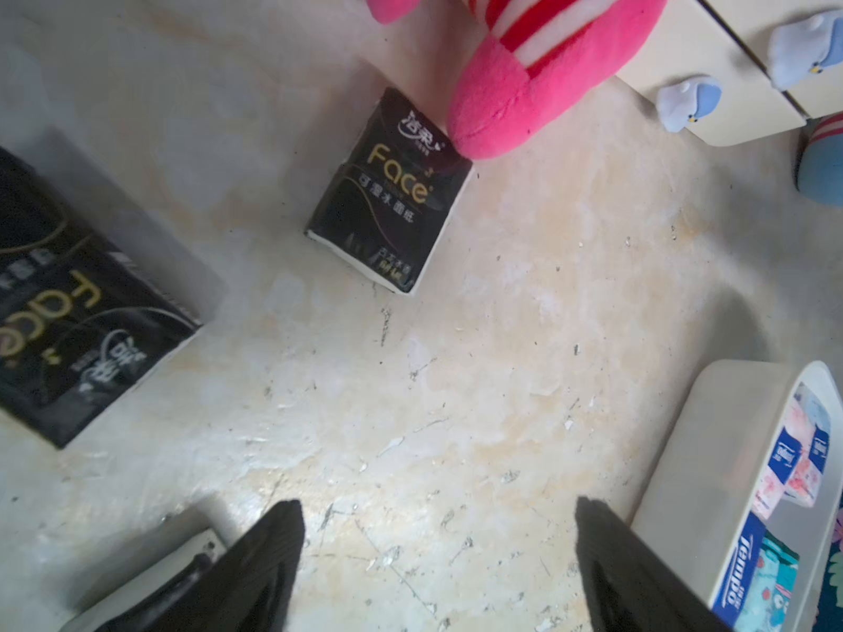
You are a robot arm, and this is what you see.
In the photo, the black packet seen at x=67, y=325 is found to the left of the gripper.
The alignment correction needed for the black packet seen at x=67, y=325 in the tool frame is 10.5 cm to the left and 4.2 cm up.
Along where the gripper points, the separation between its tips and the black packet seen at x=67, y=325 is 2.4 cm.
